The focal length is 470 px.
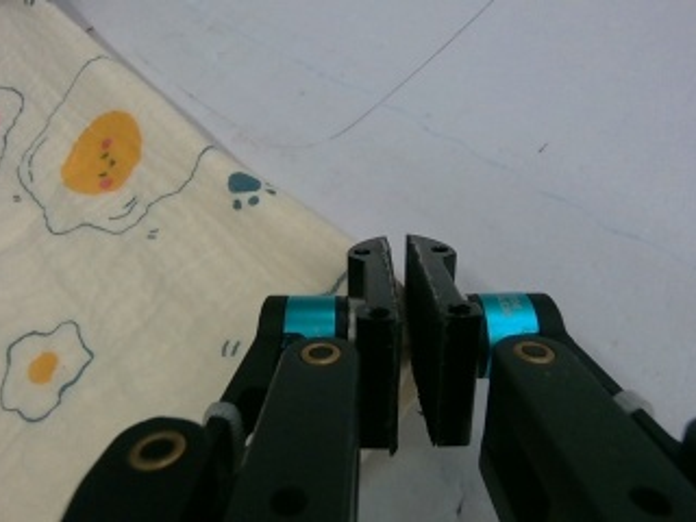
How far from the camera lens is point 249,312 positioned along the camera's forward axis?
11.6cm

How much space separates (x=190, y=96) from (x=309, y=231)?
0.326 ft

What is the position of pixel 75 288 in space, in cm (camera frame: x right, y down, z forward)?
(-8.7, 0.9, 15.0)

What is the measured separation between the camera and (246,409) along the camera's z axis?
70 mm

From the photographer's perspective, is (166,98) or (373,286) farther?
(166,98)

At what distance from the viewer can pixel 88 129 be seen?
19.0 centimetres

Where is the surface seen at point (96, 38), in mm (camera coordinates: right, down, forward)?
(-122, -108, 227)

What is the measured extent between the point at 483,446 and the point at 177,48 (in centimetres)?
20.4

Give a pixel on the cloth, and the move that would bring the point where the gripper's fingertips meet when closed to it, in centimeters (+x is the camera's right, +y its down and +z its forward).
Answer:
(51,270), offset (-11.0, -0.3, 4.7)

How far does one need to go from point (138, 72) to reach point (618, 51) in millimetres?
185

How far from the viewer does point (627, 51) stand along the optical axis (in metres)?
0.147

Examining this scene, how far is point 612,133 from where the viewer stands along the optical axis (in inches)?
5.24

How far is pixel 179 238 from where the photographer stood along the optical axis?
0.144 m

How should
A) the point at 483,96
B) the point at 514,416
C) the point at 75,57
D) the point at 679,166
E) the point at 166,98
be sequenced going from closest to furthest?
the point at 514,416 → the point at 679,166 → the point at 483,96 → the point at 166,98 → the point at 75,57

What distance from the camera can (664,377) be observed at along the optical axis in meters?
0.100

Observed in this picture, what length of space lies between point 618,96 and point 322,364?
5.01 inches

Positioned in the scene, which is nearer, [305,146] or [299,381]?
[299,381]

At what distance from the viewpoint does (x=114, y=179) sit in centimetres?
17.2
